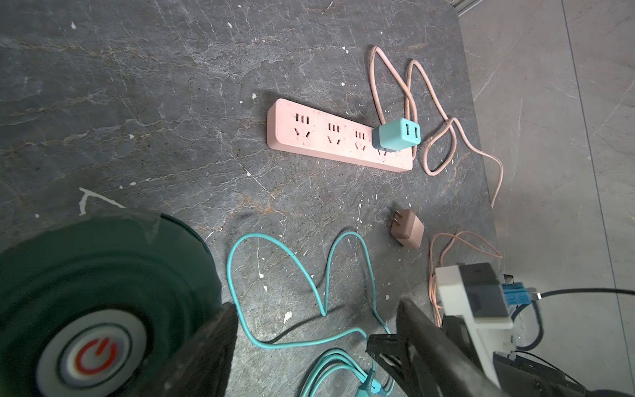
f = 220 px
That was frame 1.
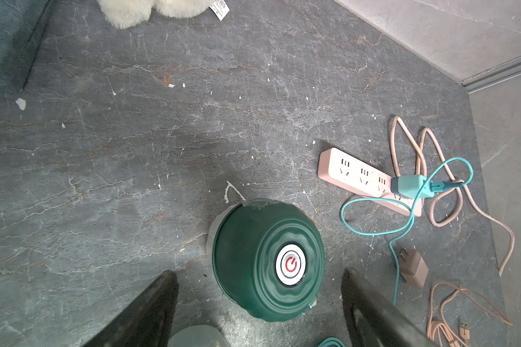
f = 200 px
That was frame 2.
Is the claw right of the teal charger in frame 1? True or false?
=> false
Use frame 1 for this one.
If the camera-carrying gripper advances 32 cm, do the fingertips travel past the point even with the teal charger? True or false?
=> true
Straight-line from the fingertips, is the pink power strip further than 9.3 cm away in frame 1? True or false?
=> true
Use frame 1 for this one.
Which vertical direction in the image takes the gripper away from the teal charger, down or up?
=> down
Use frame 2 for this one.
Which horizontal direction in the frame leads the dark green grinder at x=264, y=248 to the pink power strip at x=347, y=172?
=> right
